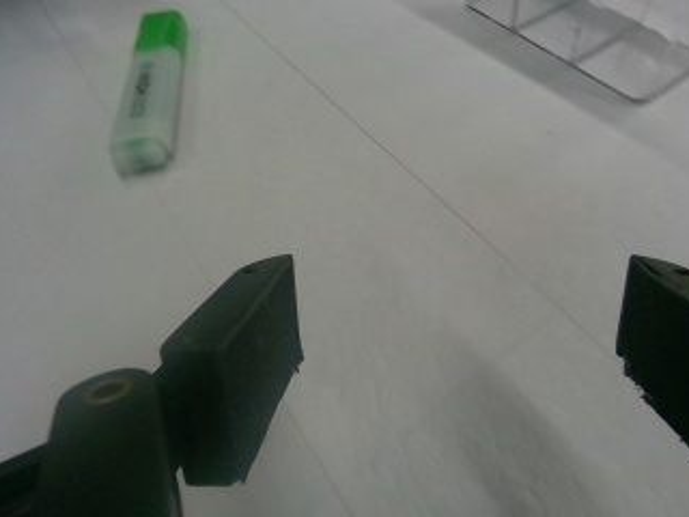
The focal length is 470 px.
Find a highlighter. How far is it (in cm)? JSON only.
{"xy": [151, 91], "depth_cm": 22.1}
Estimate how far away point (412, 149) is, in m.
0.21
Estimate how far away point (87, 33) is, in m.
0.28
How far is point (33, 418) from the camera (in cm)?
15.2
